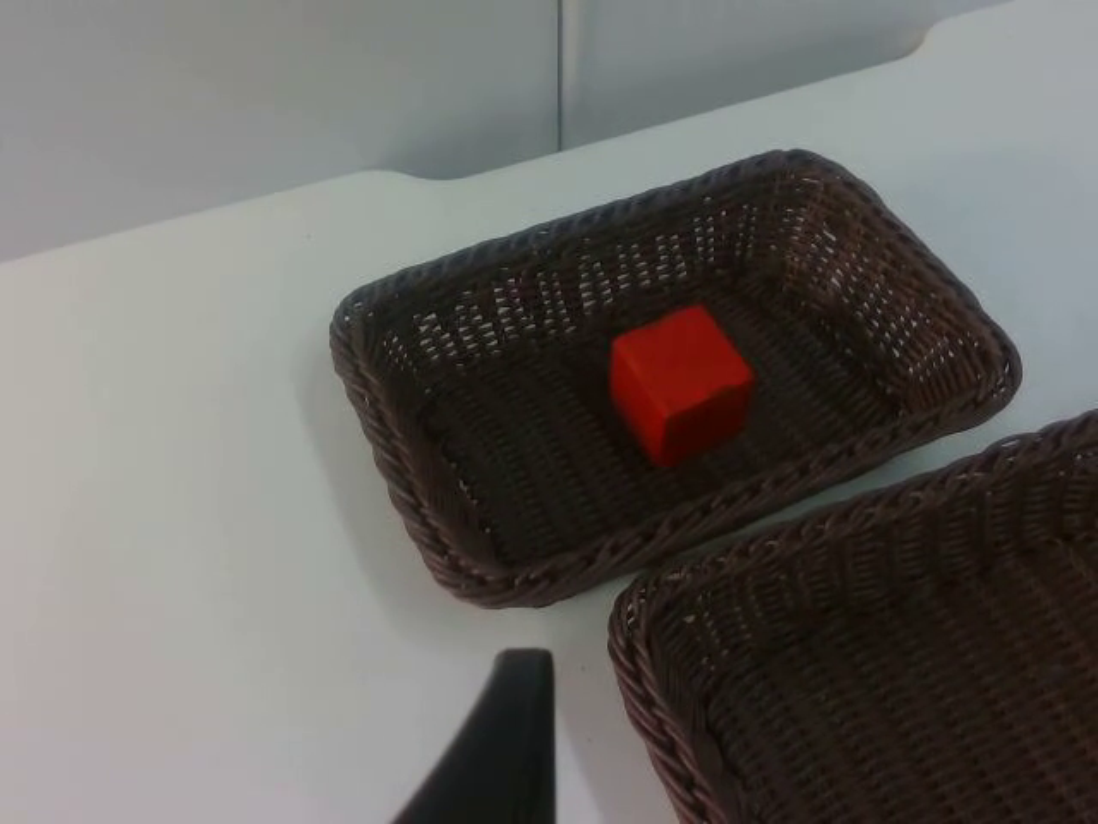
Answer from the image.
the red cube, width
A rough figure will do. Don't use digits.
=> Seven centimetres.
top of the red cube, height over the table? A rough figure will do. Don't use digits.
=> Seven centimetres.
